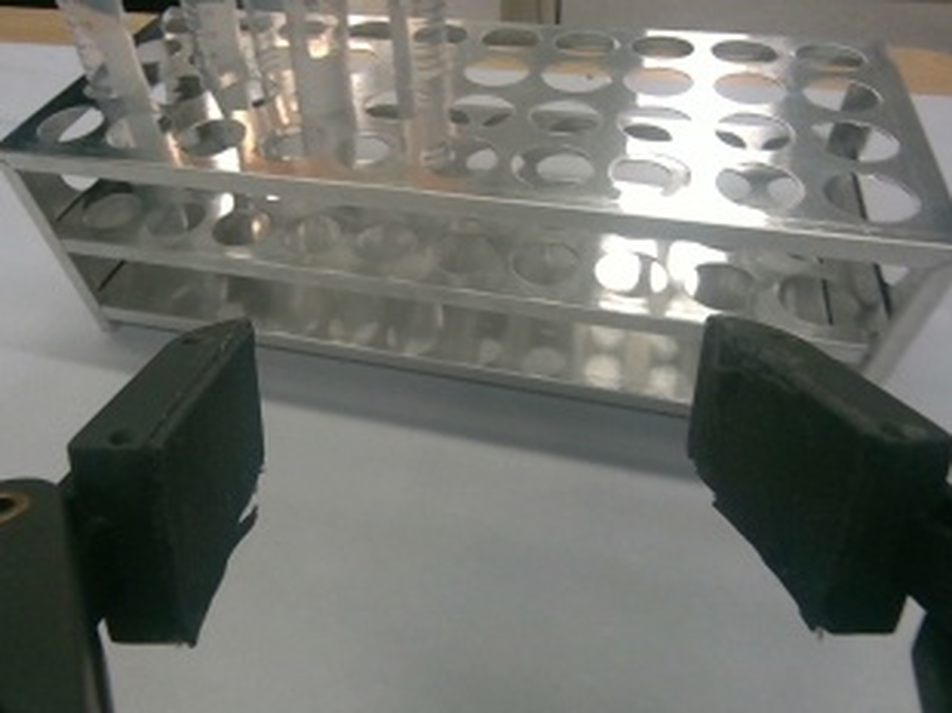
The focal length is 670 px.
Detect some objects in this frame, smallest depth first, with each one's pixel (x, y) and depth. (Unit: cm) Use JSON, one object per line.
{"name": "clear test tube", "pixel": [314, 115], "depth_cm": 18.6}
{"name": "clear test tube", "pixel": [419, 32], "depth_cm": 19.9}
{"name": "clear test tube", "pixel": [219, 56], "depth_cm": 20.8}

